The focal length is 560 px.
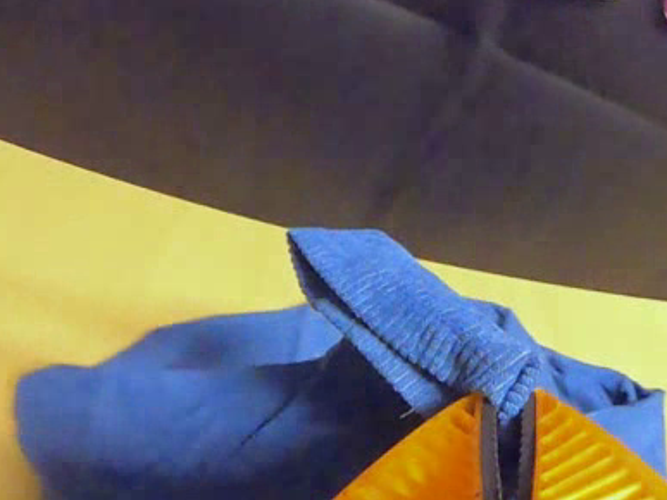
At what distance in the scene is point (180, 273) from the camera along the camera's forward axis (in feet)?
1.463

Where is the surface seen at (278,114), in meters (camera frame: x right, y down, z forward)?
(-0.045, -0.112, 0.403)

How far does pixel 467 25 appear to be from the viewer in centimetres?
32.8

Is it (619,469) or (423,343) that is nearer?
(619,469)

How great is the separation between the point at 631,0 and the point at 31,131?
1.685 ft

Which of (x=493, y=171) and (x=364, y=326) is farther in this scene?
(x=493, y=171)

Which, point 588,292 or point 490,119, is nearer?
point 490,119

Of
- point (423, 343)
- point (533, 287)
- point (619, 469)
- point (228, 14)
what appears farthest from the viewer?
point (533, 287)

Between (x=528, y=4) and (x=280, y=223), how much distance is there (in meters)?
0.300

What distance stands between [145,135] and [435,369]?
0.369 meters

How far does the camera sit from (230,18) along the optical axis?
34.3 cm

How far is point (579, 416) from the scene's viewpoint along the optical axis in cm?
11.5

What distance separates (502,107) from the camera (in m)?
0.378

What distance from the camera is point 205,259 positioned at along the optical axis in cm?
46.2

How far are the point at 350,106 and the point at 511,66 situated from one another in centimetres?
12.2

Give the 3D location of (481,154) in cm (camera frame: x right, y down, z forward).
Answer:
(11.5, -8.5, 41.4)

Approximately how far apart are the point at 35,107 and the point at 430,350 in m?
0.435

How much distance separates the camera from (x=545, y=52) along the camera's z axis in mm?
337

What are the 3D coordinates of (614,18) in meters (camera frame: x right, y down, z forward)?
(0.183, -0.177, 0.304)

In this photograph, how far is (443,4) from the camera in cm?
31.8

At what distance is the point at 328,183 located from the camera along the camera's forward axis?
0.453 metres

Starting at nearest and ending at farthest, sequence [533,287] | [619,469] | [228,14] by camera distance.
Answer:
[619,469], [228,14], [533,287]
